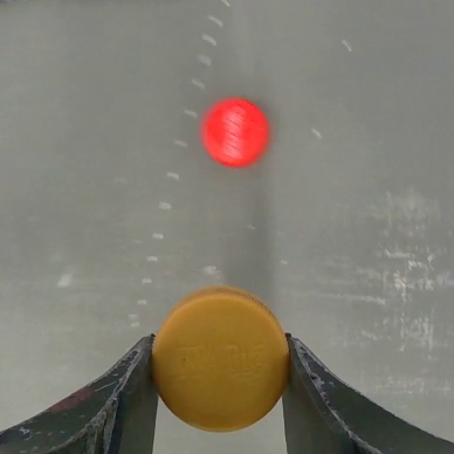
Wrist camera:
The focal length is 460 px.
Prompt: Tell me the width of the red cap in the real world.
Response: 30 millimeters

